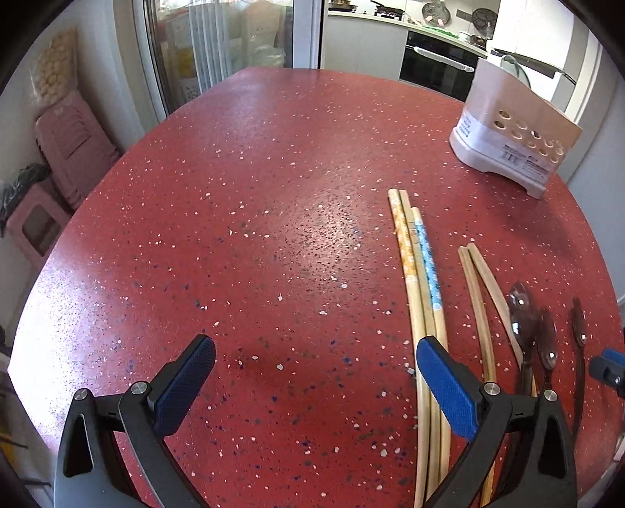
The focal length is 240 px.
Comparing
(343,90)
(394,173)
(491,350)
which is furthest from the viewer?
(343,90)

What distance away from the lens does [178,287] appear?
0.134m

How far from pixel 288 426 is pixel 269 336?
4.9cm

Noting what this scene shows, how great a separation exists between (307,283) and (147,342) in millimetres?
105

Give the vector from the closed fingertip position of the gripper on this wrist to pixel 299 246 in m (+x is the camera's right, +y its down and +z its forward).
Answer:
(-0.010, -0.048, 0.022)

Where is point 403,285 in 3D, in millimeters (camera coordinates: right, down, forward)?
(53, 11, 140)

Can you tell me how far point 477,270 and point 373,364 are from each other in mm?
107

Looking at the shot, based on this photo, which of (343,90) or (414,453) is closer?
(414,453)

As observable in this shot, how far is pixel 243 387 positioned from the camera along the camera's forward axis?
10.8 cm

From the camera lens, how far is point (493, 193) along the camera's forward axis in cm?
20.2

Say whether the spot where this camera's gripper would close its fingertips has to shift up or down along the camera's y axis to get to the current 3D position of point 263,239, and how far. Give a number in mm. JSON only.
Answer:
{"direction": "up", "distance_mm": 53}

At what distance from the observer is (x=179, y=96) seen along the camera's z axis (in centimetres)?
65.5

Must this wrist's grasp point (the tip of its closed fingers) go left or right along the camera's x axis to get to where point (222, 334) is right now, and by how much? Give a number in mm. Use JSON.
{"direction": "left", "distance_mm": 51}

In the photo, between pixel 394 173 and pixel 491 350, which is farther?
pixel 394 173

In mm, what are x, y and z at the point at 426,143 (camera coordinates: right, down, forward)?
(131, -147, 238)

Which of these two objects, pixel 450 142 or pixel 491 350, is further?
pixel 450 142

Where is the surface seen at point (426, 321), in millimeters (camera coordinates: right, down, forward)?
(62, 30, 124)

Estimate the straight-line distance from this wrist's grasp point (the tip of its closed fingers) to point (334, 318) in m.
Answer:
0.013

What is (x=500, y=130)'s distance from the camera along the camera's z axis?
17.0 cm

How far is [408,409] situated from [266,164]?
0.689 ft

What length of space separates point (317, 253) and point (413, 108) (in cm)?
33.5

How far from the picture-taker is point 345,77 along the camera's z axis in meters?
0.381

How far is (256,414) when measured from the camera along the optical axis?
101mm

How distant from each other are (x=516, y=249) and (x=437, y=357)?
16.1cm

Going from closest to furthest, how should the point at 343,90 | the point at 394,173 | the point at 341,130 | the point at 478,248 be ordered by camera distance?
the point at 478,248 → the point at 394,173 → the point at 341,130 → the point at 343,90

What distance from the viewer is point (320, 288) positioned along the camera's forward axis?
138mm

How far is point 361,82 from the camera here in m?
0.368
